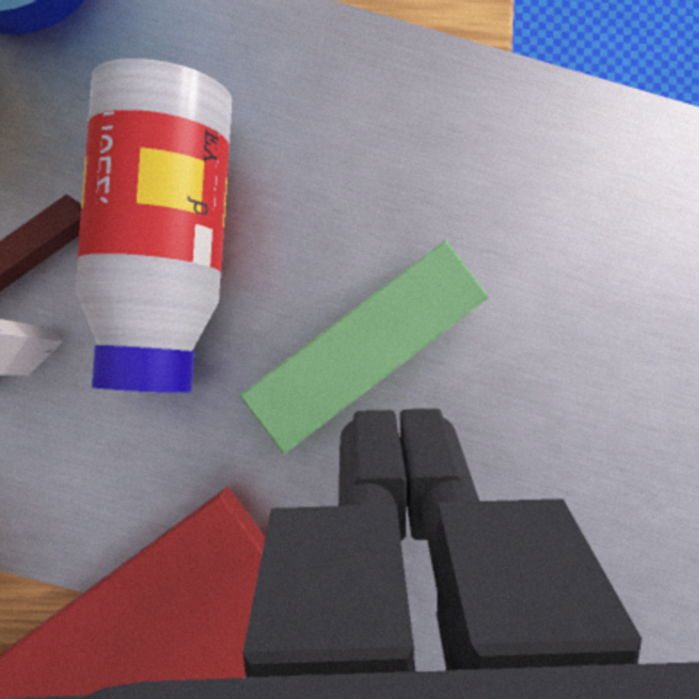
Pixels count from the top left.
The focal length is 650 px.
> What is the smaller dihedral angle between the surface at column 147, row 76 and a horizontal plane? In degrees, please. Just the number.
3
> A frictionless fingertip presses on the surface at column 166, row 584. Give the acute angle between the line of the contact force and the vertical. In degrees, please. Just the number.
0
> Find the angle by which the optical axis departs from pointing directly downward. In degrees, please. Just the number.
3
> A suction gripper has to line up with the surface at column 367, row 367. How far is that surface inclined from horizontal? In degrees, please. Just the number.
0
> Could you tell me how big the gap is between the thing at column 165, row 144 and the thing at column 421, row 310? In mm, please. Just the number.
16
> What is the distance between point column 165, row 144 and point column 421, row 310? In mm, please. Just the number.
90
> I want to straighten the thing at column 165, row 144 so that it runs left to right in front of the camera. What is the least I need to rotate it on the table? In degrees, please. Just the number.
87
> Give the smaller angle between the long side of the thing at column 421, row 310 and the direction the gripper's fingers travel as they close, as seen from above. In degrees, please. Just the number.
35
